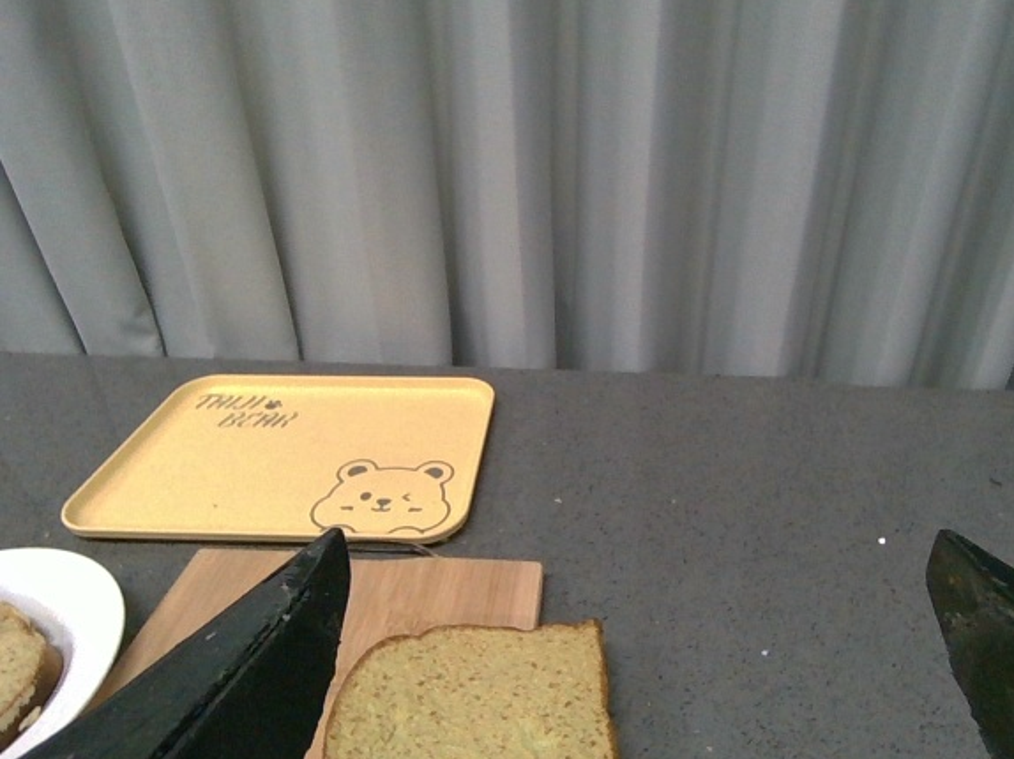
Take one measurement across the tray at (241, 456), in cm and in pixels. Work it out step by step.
Real span ≈ 30.7 cm
Edges: (112, 456), (480, 460)
Span in the image = √((480 - 112)² + (460 - 456)²) = 368 px
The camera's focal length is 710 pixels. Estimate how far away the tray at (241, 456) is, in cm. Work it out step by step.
Distance from the camera = focal length · real span / span in the image = 710 · 30.7 / 368 = 59.2 cm
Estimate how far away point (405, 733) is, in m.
0.353
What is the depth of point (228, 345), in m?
0.722
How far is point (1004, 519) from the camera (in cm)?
52.2
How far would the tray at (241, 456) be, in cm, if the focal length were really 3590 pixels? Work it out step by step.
Distance from the camera = focal length · real span / span in the image = 3590 · 30.7 / 368 = 299.5 cm
